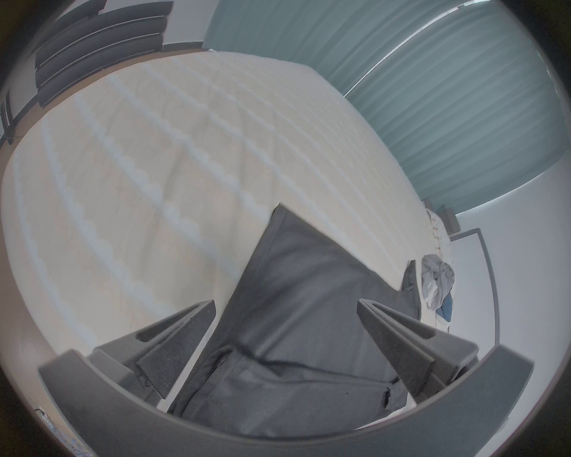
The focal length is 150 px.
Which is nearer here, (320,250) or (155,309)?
(155,309)

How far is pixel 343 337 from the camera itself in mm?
198

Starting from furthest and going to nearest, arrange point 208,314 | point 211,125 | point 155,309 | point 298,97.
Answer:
point 298,97
point 211,125
point 155,309
point 208,314

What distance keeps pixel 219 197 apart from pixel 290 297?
0.15m

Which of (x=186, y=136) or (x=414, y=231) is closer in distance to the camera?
(x=186, y=136)

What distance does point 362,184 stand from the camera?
39.7 centimetres

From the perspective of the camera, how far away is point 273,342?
14.7 cm

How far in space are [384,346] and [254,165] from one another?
241 mm

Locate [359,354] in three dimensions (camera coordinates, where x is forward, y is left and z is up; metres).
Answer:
(0.203, -0.128, -0.217)

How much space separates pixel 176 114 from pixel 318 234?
289 mm

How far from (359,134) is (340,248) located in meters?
0.62

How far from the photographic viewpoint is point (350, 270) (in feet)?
0.80

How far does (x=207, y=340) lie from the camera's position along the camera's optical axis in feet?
0.39

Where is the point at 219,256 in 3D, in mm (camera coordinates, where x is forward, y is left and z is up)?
(155, 69, -30)

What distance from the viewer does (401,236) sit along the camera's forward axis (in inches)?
17.94

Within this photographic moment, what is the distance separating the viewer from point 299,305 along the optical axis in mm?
177

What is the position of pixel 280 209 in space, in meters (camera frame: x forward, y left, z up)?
(0.213, 0.005, 0.026)

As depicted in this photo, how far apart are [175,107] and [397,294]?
606 mm

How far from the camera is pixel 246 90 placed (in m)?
0.28

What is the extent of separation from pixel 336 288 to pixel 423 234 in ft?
2.91

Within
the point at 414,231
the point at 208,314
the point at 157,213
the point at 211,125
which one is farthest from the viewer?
the point at 414,231

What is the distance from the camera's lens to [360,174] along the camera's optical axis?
413mm
